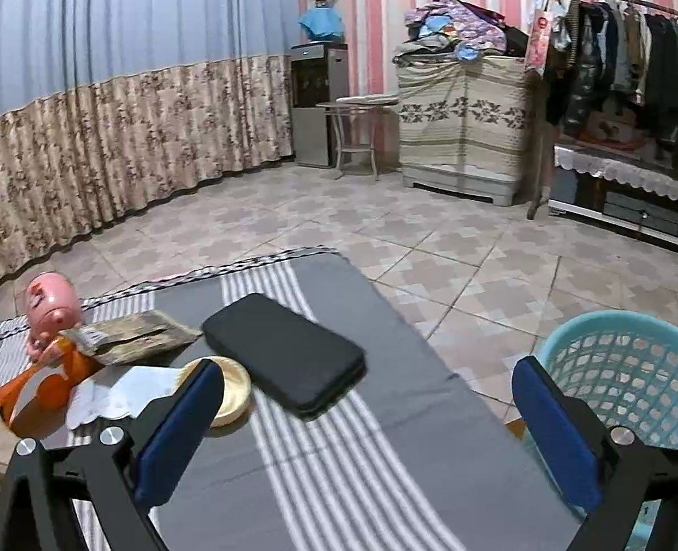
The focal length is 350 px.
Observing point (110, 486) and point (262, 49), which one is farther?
point (262, 49)

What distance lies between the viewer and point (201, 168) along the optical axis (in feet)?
7.960

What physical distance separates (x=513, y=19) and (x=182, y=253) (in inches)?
93.46

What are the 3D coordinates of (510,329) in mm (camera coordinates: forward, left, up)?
(995, -526, -170)

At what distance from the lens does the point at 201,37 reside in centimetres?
196.5

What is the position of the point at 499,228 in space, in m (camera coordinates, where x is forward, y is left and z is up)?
(1.607, -0.785, 0.230)

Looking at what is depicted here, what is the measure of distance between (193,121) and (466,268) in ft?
6.884

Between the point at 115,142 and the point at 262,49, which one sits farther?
the point at 262,49

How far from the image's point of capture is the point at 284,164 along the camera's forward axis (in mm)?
2912

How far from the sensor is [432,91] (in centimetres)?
177.0

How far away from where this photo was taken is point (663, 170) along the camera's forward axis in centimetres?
125.1

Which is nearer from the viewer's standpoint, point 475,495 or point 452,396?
point 475,495

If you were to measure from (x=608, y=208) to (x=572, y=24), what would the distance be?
100.3cm

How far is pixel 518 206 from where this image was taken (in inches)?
72.73

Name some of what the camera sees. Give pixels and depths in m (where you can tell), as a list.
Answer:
- orange wrapper (42, 386)
- cream lid (232, 386)
- brown packet (137, 334): 0.300 m
- black phone (283, 354): 0.287 m
- striped tablecloth (366, 501): 0.187 m

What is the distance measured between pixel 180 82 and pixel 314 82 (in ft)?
3.386

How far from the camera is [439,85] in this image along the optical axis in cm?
172.2

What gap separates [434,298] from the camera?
116.7 cm
